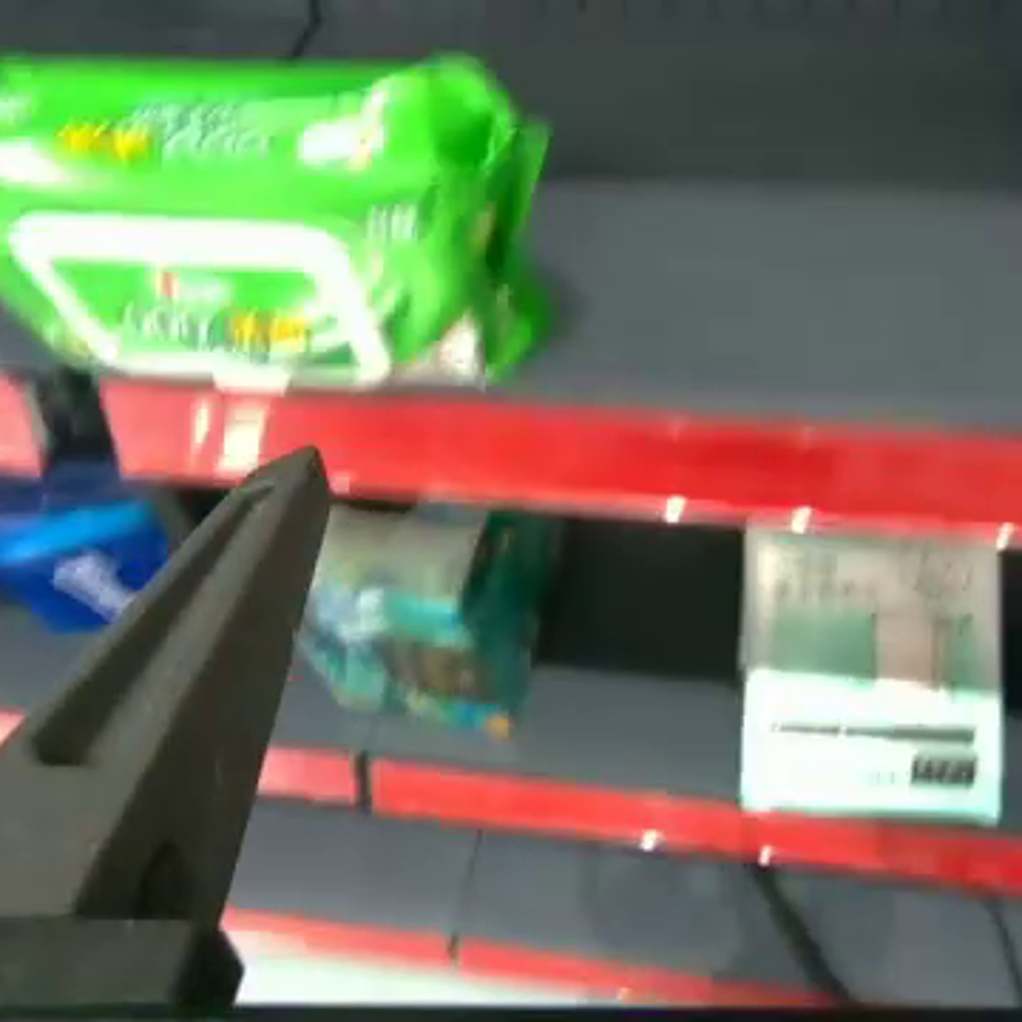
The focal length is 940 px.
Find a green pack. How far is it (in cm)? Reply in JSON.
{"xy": [211, 214], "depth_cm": 28.6}
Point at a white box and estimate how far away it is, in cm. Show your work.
Location: (864, 668)
Edge pixels: (741, 674), (1002, 679)
Apparent size = sqrt((1002 - 741)^2 + (679 - 674)^2) = 261 px
Real size ≈ 17.6 cm
Depth = focal length * real size / apparent size = 940 * 17.6 / 261 = 63.4 cm
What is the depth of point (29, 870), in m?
0.069
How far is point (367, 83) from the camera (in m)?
0.297
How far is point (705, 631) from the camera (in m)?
0.736
